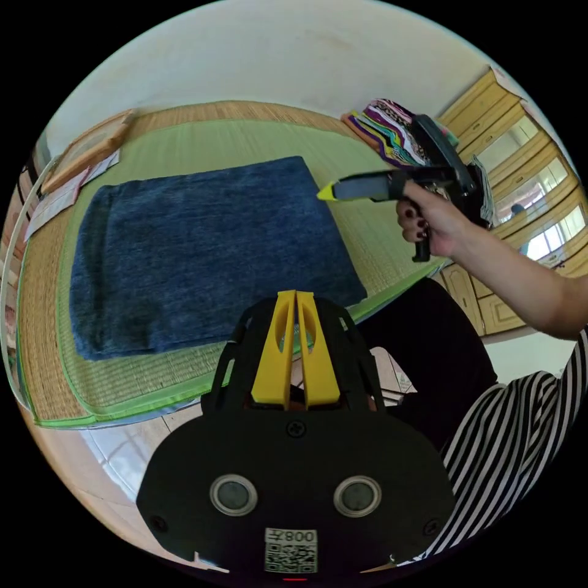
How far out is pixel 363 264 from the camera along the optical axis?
46.3 centimetres

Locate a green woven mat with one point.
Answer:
(245, 135)

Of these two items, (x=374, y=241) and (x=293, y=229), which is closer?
(x=293, y=229)

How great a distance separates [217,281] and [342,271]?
0.255 m

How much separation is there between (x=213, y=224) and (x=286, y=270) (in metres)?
0.176

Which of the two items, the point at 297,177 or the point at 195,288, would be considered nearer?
the point at 195,288

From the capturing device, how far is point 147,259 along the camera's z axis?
24.2 cm

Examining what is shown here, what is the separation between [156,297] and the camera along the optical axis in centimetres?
23.9

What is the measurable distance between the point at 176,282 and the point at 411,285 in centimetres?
65.0

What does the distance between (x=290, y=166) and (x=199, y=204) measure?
276 mm

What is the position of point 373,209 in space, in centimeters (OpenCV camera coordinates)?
(29.0, -33.8, 55.9)

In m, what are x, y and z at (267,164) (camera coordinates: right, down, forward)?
(-0.078, -0.370, 0.383)

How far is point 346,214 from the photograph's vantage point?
19.64 inches

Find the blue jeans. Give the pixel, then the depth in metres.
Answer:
(202, 244), 0.287 metres

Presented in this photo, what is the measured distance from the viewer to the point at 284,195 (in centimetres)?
37.5

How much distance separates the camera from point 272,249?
0.331 m

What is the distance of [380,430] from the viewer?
0.045 meters

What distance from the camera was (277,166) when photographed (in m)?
0.392

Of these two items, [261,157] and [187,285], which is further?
[261,157]
